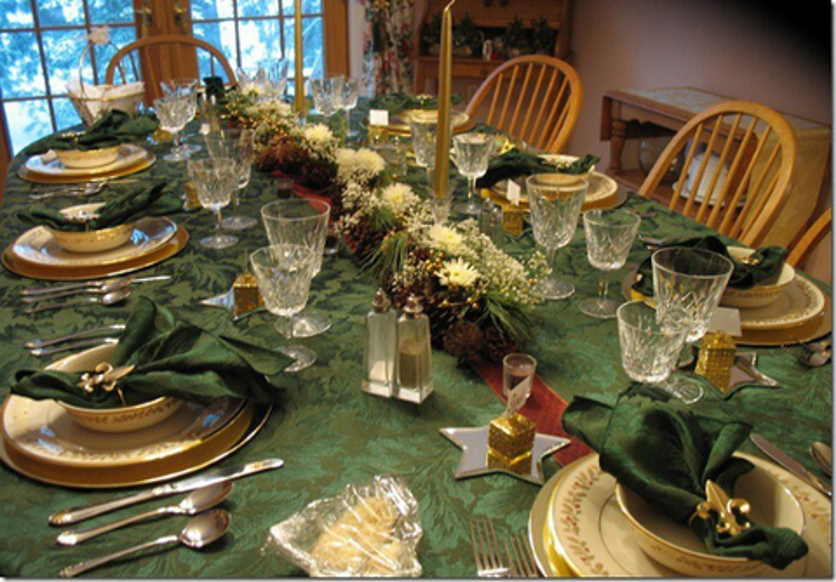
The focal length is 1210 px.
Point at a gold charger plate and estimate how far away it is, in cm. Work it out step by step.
Location: (765, 335)
Edge pixels: (624, 297), (829, 331)
Apparent span = √((829 - 624)² + (331 - 297)²) = 208 px
Actual span ≈ 26.6 cm
Depth = focal length · actual span / apparent span = 1210 · 26.6 / 208 = 154.7 cm
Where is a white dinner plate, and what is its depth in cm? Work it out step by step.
Location: (610, 539)
Edge pixels: (530, 525), (829, 532)
Apparent span = √((829 - 530)² + (532 - 525)²) = 299 px
Actual span ≈ 28.7 cm
Depth = focal length · actual span / apparent span = 1210 · 28.7 / 299 = 116.1 cm
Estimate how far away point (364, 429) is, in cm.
135.3
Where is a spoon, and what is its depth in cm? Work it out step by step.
Location: (178, 509)
Edge pixels: (58, 542), (230, 490)
Apparent span = √((230 - 58)² + (542 - 490)²) = 180 px
Actual span ≈ 18.2 cm
Depth = focal length · actual span / apparent span = 1210 · 18.2 / 180 = 122.3 cm
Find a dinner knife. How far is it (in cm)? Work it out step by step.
Location: (162, 492)
Edge pixels: (49, 521), (283, 460)
Apparent span = √((283 - 49)² + (521 - 460)²) = 242 px
Actual span ≈ 23.8 cm
Depth = focal length · actual span / apparent span = 1210 · 23.8 / 242 = 119.0 cm
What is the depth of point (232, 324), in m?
1.607
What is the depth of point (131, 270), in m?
1.767
